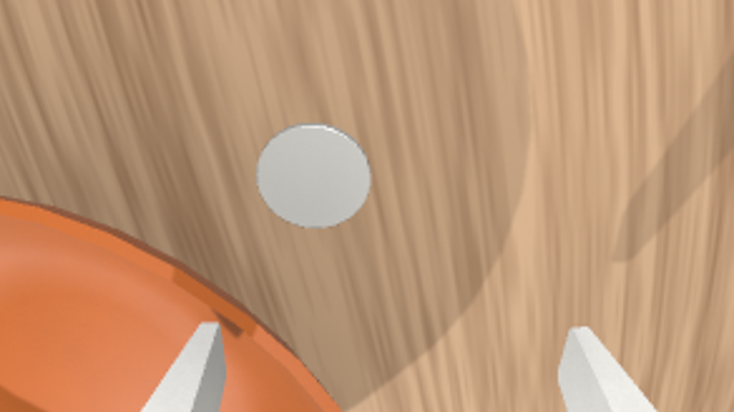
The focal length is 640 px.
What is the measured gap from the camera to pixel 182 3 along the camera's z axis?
10.9 centimetres

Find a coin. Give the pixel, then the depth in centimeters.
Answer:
(312, 174), 12.3 centimeters

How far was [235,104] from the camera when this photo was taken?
11.9 cm

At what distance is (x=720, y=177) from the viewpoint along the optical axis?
123 mm

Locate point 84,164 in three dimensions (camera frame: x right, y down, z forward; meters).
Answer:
(-0.060, -0.009, 0.125)

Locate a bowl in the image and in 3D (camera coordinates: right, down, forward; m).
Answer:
(54, 378), at (-0.084, 0.046, 0.152)

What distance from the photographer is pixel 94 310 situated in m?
0.140

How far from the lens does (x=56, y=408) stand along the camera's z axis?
0.158 m

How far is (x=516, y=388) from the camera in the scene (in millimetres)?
154

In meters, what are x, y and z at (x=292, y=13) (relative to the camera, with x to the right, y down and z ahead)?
(-0.013, -0.035, 0.110)

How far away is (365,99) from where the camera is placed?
4.64 inches

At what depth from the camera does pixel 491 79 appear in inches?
4.53
